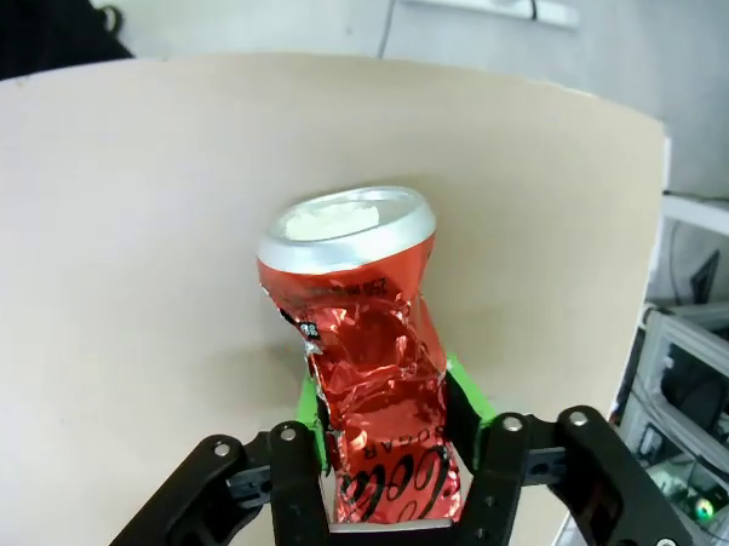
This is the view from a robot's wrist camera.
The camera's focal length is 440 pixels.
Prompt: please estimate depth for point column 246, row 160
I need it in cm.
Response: roughly 13.5 cm

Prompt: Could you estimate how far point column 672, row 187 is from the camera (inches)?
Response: roughly 41.7 in

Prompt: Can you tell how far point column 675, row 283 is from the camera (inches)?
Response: roughly 48.2 in

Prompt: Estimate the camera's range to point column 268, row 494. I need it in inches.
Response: roughly 4.0 in

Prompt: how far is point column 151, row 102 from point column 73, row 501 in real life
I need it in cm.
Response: roughly 20.0 cm

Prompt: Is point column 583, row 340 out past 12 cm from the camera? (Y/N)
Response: Y

